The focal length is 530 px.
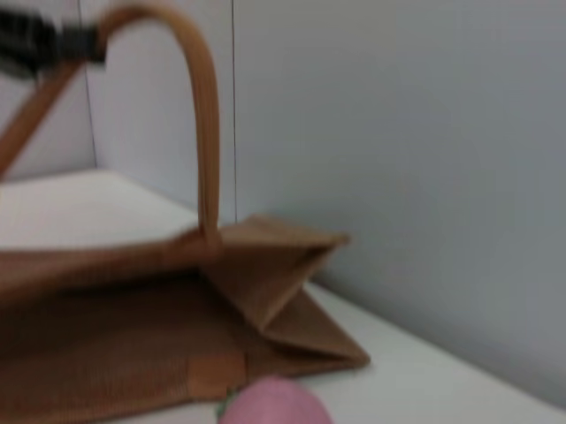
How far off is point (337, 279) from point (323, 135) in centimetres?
13.5

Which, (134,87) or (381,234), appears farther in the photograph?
(134,87)

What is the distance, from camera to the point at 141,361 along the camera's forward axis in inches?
13.75

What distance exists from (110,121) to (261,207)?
364mm

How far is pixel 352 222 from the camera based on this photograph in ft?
1.54

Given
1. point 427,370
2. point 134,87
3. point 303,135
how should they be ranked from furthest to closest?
1. point 134,87
2. point 303,135
3. point 427,370

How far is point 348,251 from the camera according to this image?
1.582ft

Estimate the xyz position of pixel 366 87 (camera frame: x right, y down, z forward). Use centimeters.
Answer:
(6.3, -10.2, 43.3)

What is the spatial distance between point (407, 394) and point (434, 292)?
0.11 metres

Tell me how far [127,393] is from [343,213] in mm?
238

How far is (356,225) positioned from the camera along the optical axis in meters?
0.47

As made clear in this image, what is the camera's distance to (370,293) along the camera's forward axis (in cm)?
47.0

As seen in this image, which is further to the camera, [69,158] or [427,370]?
[69,158]

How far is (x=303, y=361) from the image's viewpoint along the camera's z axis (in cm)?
35.3

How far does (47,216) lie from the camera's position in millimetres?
643

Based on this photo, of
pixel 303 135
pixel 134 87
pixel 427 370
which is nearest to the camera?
pixel 427 370

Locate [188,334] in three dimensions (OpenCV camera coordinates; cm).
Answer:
(-7.1, 8.6, 38.0)

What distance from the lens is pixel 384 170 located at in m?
0.43

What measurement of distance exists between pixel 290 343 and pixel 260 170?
0.24 m

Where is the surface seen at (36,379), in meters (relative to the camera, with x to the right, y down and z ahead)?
(-0.157, 0.104, 0.336)

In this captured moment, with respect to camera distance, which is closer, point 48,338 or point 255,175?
point 48,338

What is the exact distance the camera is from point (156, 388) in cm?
32.4

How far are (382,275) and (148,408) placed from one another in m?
0.23
